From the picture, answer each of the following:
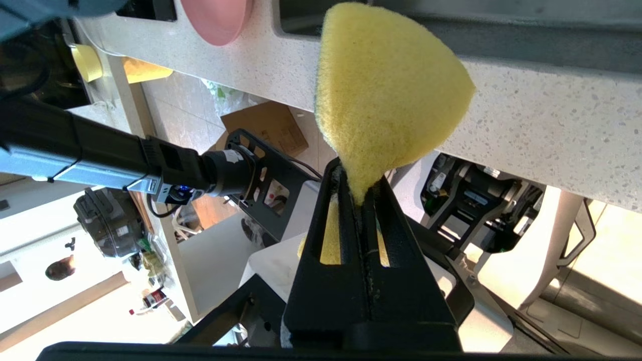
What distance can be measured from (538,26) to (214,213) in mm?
3094

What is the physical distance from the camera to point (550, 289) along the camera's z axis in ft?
3.821

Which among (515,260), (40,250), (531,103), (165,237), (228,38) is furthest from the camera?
(40,250)

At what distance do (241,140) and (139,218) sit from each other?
3.439 ft

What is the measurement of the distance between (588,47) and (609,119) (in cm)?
10.1

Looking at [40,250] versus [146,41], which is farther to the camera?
[40,250]

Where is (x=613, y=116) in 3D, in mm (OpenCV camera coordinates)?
(227, -50, 248)

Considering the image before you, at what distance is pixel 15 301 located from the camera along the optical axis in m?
3.105

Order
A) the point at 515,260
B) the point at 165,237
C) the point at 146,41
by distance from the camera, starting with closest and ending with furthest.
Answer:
the point at 146,41 < the point at 515,260 < the point at 165,237

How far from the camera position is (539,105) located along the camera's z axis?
277 millimetres

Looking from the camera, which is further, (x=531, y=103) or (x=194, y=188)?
(x=194, y=188)

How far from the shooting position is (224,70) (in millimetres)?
581

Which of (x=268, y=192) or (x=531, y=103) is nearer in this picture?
(x=531, y=103)

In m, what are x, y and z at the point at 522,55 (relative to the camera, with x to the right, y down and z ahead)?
(0.189, -0.118, 0.300)

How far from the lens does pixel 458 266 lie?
0.467 metres

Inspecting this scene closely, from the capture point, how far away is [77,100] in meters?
1.187

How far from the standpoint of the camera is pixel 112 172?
42.1 centimetres

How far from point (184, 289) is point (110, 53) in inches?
39.85

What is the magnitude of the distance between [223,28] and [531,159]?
17.97 inches

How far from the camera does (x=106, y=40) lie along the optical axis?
3.094 ft

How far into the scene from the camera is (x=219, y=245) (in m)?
2.030

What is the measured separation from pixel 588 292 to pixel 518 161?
112.3 centimetres

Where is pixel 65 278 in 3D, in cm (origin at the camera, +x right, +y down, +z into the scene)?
(-262.1, 100.1, 329.7)
